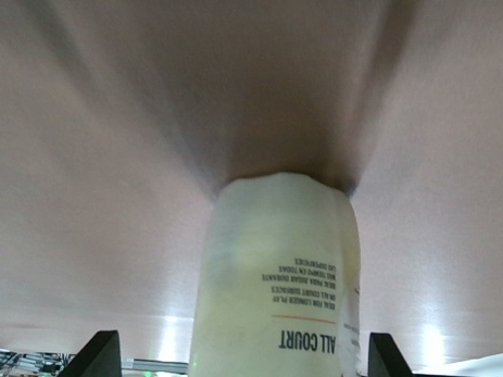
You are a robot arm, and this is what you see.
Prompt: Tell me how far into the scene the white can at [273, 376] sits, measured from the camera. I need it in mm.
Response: About 144 millimetres.

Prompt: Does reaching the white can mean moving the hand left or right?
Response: Right.

